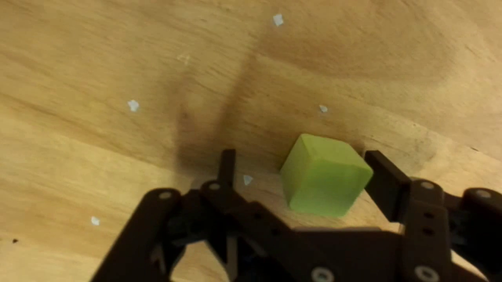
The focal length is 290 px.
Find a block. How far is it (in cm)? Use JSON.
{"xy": [327, 176], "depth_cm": 13.4}
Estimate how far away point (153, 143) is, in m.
0.15
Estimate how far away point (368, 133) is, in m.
0.16
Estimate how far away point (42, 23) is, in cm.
12.8
